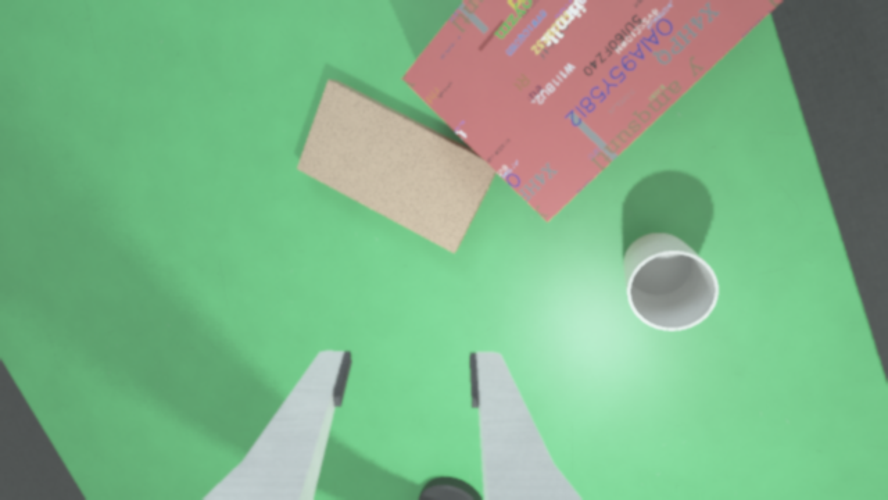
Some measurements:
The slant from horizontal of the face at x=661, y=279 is 0°.
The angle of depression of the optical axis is 69°.
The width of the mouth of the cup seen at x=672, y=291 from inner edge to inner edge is 2.8 inches.
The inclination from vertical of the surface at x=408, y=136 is 90°.
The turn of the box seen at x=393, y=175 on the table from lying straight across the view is 25°.
